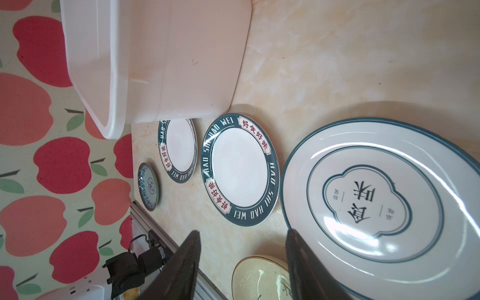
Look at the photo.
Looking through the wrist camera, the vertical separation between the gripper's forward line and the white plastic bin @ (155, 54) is 8.6 cm up.
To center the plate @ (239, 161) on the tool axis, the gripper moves 0.3 cm to the left and 7.6 cm down.
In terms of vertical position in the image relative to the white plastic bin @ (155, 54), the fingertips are further down.
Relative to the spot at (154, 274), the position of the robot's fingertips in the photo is higher.
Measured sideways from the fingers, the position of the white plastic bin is 8.4 cm to the left.
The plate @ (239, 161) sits 20.8 cm from the gripper's fingertips.
